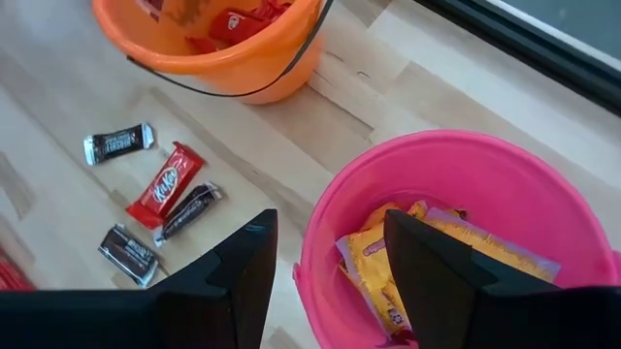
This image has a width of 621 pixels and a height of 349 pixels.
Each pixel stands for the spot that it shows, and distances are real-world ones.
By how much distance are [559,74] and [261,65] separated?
25.3 cm

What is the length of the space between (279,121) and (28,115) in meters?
0.308

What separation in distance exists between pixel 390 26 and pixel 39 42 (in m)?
0.421

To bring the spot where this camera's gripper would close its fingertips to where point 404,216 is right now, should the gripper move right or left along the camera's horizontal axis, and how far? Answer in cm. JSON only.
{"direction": "right", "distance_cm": 1.9}

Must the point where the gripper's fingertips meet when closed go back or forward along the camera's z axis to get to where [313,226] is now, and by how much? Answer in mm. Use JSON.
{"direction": "forward", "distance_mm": 62}

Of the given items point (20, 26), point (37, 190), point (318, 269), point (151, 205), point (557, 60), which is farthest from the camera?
point (20, 26)

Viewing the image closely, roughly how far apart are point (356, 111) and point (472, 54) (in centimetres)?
11.7

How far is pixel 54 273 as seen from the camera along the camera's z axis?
12.70 inches

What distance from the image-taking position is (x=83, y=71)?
36.6 cm

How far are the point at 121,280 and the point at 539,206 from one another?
0.351m

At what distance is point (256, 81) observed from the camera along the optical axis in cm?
21.4

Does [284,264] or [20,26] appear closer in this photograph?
[284,264]

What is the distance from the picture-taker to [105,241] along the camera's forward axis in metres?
0.308

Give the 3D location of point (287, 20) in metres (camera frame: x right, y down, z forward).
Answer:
(-0.012, -0.086, 0.178)

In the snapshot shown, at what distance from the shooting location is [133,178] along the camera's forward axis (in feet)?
1.075

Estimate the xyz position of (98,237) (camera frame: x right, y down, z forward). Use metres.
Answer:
(-0.217, 0.066, 0.322)

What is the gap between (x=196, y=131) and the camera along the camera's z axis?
325 mm

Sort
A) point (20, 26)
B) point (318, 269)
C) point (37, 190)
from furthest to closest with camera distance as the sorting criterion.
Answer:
point (20, 26)
point (37, 190)
point (318, 269)

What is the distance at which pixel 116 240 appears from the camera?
12.10 inches

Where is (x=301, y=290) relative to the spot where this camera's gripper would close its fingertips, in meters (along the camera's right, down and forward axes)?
(-0.015, 0.044, 0.059)

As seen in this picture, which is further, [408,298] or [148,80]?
[148,80]

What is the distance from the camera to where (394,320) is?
0.221 meters

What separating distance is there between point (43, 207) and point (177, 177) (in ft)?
0.548

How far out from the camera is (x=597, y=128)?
259 mm

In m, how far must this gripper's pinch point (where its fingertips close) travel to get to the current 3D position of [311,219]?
0.064

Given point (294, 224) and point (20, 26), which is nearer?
point (294, 224)

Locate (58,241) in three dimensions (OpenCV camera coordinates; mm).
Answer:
(-264, 73, 329)
